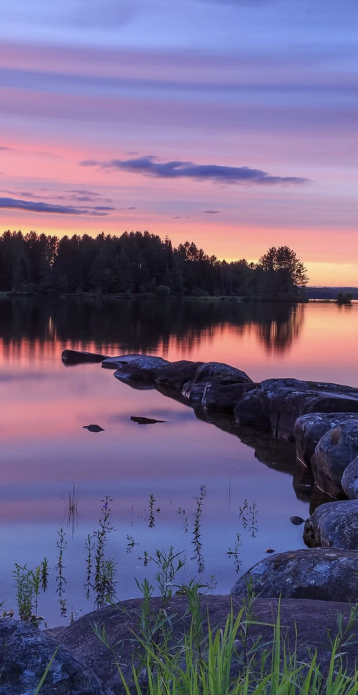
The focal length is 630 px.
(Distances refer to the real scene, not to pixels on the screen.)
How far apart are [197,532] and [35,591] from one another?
10.6 ft

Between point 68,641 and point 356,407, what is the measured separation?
12.2 meters

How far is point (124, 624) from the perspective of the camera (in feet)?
15.0

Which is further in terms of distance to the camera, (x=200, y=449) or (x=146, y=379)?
(x=146, y=379)

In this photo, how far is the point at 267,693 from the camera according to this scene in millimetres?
2691

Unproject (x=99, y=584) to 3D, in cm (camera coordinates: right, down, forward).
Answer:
(-100, 296, 794)

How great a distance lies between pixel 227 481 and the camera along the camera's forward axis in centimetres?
1310

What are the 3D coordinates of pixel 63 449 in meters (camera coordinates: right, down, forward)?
(-2.75, 2.43, 15.15)

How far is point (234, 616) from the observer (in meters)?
4.25

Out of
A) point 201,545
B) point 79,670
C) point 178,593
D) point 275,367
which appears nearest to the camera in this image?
point 79,670

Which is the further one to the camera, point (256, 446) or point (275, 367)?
point (275, 367)

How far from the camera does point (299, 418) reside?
14.8m

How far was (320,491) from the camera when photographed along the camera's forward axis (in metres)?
12.5

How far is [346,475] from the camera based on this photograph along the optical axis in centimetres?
1099

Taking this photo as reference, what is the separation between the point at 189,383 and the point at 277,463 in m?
9.30

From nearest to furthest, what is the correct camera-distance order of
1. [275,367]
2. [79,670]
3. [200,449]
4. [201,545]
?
[79,670], [201,545], [200,449], [275,367]

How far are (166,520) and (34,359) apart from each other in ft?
75.0

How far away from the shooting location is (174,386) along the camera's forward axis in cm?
2498

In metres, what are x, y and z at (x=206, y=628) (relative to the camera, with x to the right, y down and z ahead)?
(0.18, 1.84, 4.15)

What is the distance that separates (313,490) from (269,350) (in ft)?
97.4

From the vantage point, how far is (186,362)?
84.4 ft

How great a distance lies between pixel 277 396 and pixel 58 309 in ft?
204

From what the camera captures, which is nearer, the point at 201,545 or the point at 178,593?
the point at 178,593
